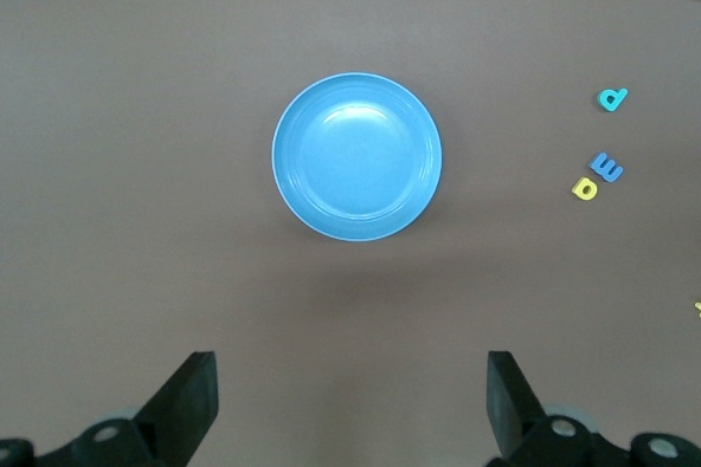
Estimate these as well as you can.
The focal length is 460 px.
(1) How far does the hand have to reach forward to get level with the blue plate at pixel (357, 150)?
A) 31.2 in
B) 15.5 in
C) 7.7 in
Solution: B
(2) Gripper pointing at the blue plate at pixel (357, 150) with under 1 in of offset from its axis?
A) Yes
B) No
Solution: B
